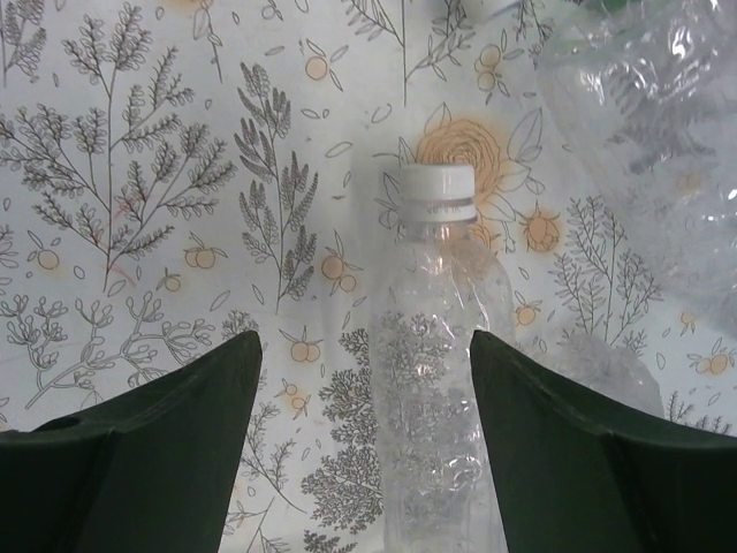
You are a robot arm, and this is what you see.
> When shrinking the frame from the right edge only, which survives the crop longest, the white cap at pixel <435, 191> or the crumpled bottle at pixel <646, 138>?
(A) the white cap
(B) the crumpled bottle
(A) the white cap
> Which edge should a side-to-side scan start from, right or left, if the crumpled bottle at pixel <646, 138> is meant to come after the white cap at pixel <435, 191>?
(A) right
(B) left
(B) left
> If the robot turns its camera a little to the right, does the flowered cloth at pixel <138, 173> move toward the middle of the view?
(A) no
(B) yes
(A) no
